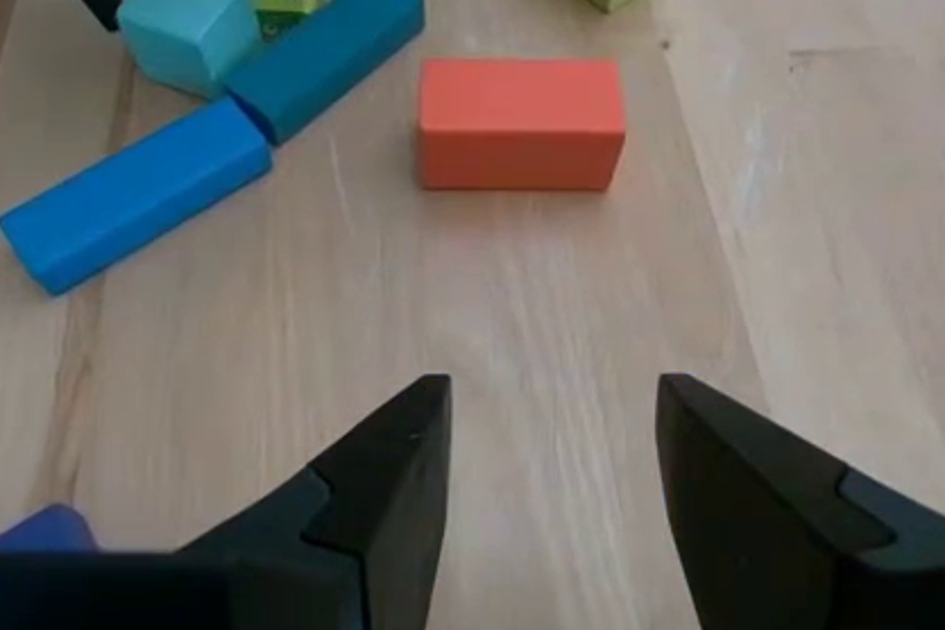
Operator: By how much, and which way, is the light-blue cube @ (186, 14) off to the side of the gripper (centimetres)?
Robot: Left by 10.2 centimetres
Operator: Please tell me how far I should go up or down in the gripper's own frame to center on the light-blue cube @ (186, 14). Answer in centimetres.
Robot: Up by 5.2 centimetres
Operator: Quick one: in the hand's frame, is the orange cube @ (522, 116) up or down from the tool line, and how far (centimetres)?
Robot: Up by 2.4 centimetres
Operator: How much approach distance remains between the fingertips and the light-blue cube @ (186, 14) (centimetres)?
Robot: 14.4 centimetres
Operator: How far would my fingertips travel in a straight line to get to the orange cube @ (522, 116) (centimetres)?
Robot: 12.3 centimetres
